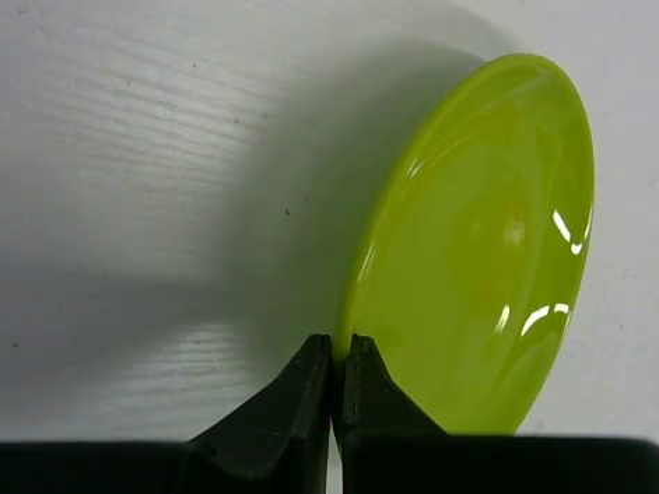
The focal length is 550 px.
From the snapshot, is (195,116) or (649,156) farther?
(649,156)

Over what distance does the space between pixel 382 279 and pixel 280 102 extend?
59 mm

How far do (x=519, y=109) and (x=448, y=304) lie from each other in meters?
0.068

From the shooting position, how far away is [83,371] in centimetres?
14.1

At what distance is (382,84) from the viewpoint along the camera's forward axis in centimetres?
16.4

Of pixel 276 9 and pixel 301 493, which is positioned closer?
pixel 301 493

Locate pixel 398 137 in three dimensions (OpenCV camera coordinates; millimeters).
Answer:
(21, -34, 172)

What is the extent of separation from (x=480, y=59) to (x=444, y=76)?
16 millimetres

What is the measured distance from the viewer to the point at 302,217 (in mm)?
161

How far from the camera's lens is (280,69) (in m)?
0.147

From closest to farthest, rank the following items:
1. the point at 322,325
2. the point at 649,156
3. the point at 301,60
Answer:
1. the point at 301,60
2. the point at 322,325
3. the point at 649,156

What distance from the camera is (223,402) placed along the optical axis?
0.535 ft

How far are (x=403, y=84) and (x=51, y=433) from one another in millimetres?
137

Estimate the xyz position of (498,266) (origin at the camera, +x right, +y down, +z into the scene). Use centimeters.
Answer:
(6.2, 0.7, 19.8)

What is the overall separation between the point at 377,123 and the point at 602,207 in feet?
0.418

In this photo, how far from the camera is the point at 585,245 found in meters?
0.215

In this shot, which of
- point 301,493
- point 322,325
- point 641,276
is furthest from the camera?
point 641,276

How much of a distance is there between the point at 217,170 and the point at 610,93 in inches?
6.51

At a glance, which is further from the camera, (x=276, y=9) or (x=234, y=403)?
(x=234, y=403)

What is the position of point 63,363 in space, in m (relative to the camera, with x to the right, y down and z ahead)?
(-0.066, 0.029, 0.138)

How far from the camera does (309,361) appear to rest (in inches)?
4.71

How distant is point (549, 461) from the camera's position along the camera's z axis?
0.032 m

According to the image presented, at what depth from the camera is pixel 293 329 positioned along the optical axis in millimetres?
169
